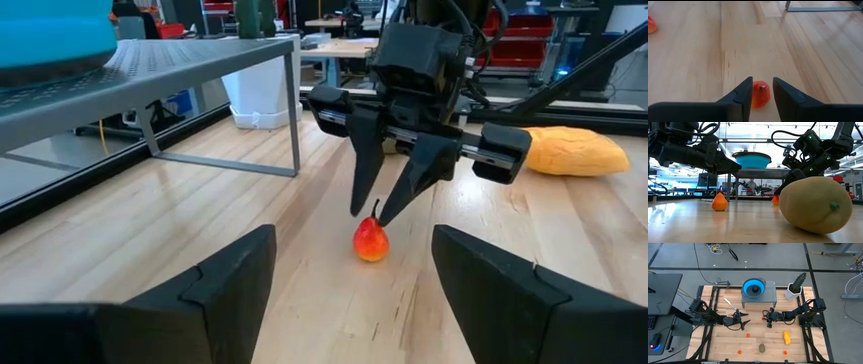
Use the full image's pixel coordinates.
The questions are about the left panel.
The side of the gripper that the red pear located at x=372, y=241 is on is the right.
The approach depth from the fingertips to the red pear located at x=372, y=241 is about 5.1 in.
